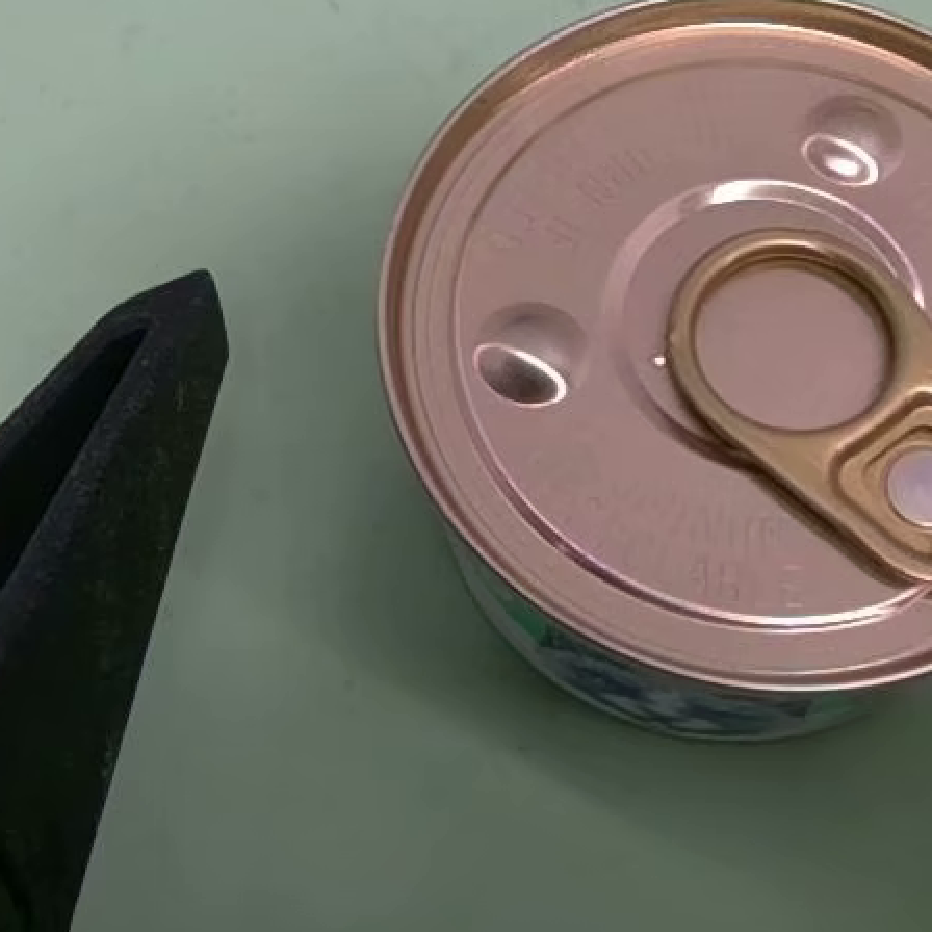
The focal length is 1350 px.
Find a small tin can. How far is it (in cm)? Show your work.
Pixel: (777, 308)
Edge pixels: (606, 14), (929, 671)
Size in pixels = √((929 - 606)² + (671 - 14)²) = 732 px
Real size ≈ 6.6 cm
Depth = focal length × real size / size in pixels = 1350 × 6.6 / 732 = 12.2 cm
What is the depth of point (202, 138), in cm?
16.2
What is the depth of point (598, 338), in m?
0.115
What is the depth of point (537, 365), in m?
0.114
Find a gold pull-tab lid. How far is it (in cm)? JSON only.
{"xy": [905, 475], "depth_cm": 11.1}
